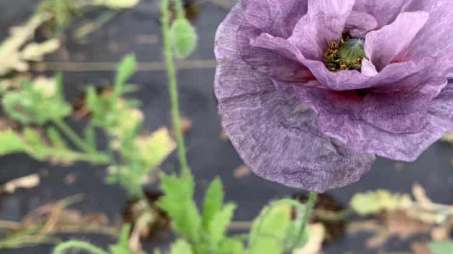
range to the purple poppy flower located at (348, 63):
21.8 cm.
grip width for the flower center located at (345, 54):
1.4 cm.
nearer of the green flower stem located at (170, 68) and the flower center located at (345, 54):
The flower center.
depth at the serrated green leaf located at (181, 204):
27.8 cm.
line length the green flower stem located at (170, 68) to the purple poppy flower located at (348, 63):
7.9 cm.
